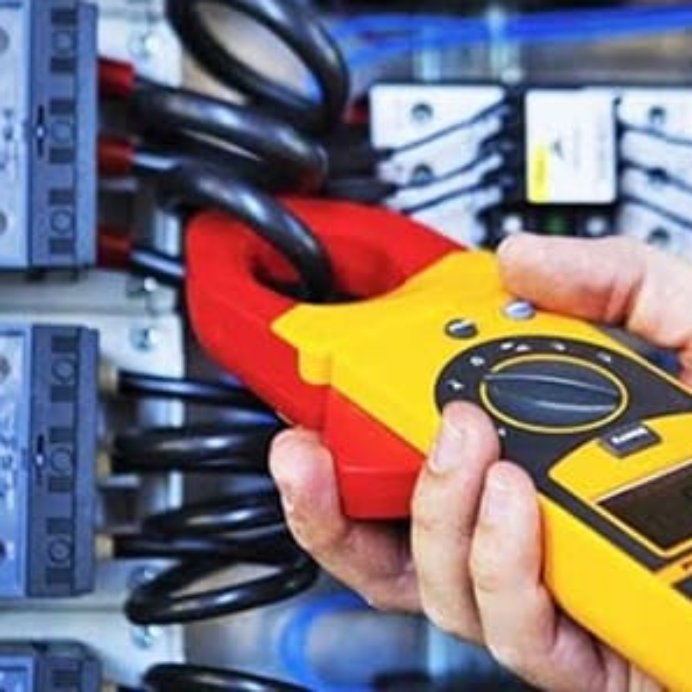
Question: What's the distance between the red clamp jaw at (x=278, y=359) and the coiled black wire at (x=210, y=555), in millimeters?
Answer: Approximately 96 mm.

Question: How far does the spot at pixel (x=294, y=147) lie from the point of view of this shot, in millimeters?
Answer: Approximately 793 mm.

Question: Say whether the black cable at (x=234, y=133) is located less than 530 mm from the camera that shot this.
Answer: Nope.

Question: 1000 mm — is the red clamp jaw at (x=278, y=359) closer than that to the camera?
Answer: Yep.

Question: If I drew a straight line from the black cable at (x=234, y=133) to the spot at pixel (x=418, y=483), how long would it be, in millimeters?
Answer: Approximately 157 mm.

